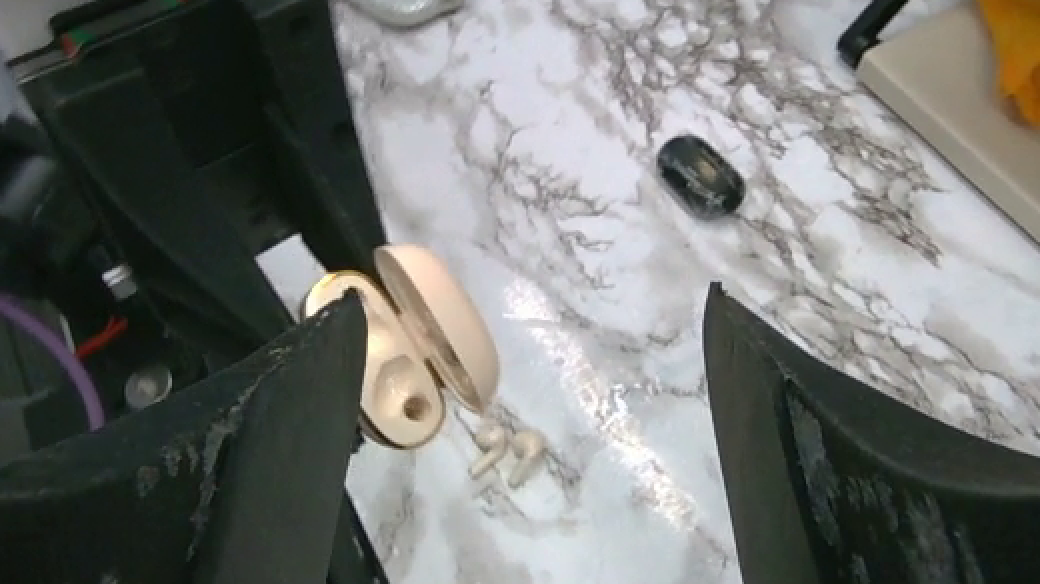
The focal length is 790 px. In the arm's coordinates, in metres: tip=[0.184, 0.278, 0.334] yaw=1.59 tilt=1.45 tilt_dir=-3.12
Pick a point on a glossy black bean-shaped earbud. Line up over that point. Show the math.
Glossy black bean-shaped earbud: pixel (701, 175)
Going straight down, the gripper lands at: (606, 580)
Offset right in the image ≈ 0.072 m
Offset up in the image ≈ 0.238 m
Image right, in the arm's axes = (cos(yaw), sin(yaw)) = (cos(1.59), sin(1.59)) = (-0.019, 1.000)
Image up, in the arm's axes = (-sin(yaw), cos(yaw)) = (-1.000, -0.019)
Move = offset right × image right + offset up × image up = 0.072 × (-0.019, 1.000) + 0.238 × (-1.000, -0.019) = (-0.239, 0.067) m
Goal = tip + move = (0.184, 0.278) + (-0.239, 0.067) = (-0.055, 0.345) m
Length of the move = √((-0.239)² + 0.067²) = 0.248 m
Lined up already (within 0.02 m)? 0.248 ≥ 0.02, so no
